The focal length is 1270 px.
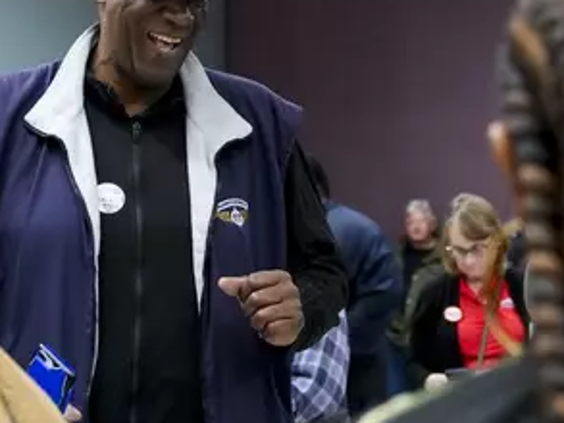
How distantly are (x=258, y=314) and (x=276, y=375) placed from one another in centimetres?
20

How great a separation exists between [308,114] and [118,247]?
535 centimetres

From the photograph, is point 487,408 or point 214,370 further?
point 214,370

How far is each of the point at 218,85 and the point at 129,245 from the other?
0.35m

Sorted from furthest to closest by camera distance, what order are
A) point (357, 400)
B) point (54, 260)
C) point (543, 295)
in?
point (357, 400) → point (54, 260) → point (543, 295)

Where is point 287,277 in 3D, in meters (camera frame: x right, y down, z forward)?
(0.01, 0.11, 2.06)

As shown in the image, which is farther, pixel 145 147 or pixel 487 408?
pixel 145 147

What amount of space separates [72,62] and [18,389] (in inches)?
31.2

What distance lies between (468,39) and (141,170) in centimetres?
497

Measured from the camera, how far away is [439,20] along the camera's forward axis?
6.93 meters

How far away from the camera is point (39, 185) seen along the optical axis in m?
2.04

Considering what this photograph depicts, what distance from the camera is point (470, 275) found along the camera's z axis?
15.2ft

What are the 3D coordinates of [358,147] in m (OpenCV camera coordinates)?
(0.43, -0.36, 7.16)

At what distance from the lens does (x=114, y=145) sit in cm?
210

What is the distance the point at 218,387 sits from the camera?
2033mm

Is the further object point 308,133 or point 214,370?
point 308,133

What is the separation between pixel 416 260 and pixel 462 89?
0.97 m

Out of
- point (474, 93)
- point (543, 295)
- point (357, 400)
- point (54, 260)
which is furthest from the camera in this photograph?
point (474, 93)

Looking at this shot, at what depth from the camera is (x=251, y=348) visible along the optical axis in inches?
82.0

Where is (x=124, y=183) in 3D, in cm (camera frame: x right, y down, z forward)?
(-26, -5, 207)

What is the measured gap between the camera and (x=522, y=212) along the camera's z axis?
30.7 inches

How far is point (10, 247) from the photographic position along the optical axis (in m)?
2.02

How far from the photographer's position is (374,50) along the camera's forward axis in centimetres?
712
